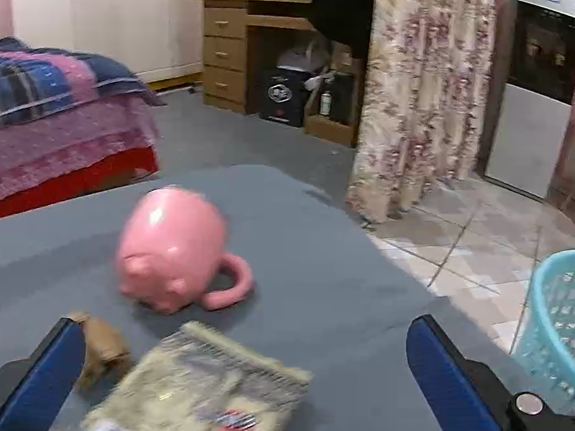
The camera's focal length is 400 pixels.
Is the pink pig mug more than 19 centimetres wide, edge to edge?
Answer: No.
